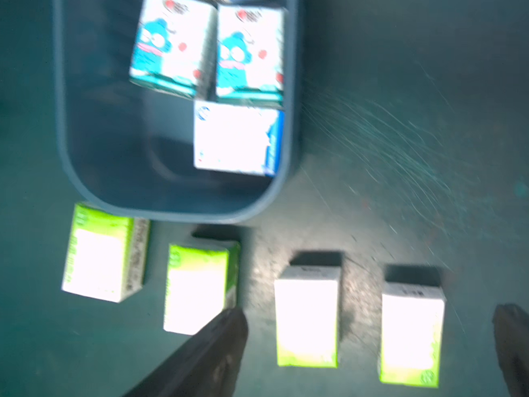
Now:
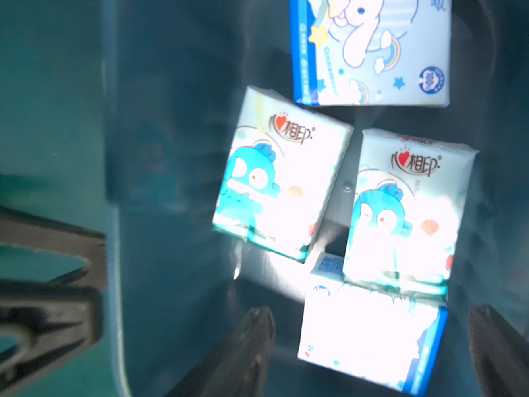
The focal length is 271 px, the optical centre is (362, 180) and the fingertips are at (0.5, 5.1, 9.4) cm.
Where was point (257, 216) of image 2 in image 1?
[159, 66]
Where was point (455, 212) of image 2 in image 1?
[276, 43]
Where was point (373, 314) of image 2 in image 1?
[237, 122]
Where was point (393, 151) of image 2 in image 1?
[235, 11]
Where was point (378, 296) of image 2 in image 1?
[239, 109]
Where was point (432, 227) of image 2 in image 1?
[264, 54]
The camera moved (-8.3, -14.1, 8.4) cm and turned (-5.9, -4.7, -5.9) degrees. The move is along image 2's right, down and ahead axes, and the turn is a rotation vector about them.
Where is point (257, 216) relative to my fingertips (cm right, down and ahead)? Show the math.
In image 1: (159, 66)
Lens distortion: small
Without the rotation = (159, 66) rotated by (5.9, 4.7, 5.9) degrees = (196, 19)
Parallax in y = 19 - 216 = -197 px
Pixels from centre = 19 - 180 = -161 px
Depth = (focal length × move down - pixels from centre × move ahead) / parallax = (271 × (-14.1) - (-161) × 8.4) / (-197) = (-3821.1 - (-1352.4)) / (-197) = -2468.7 / (-197) = 12.5 cm
Right of the camera = (x - centre x) × depth / focal length = (257 - 362) × 12.5 / 271 = -4.8 cm
Down from the camera = (y - centre y) × depth / focal length = (216 - 180) × 12.5 / 271 = 1.7 cm
Offset = (right, down, depth) - fingertips = (-4.8, 1.7, 12.5) - (0.5, 5.1, 9.4) = (-5.3, -3.4, 3.1) cm
Would closing now pinch that exact spot? no
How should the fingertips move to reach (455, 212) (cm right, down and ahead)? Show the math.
In image 1: (276, 43)
Lens distortion: small, but non-square pixels can throw off triangulation
Depth by eye ≈ 12.4 cm
Right of the camera = (x - centre x) × depth / focal length = (455 - 362) × 12.4 / 271 = 4.3 cm
Down from the camera = (y - centre y) × depth / focal length = (212 - 180) × 12.4 / 271 = 1.5 cm
Offset = (right, down, depth) - fingertips = (4.3, 1.5, 12.4) - (0.5, 5.1, 9.4) = (3.8, -3.6, 3.0) cm
Would closing now pinch that exact spot? no
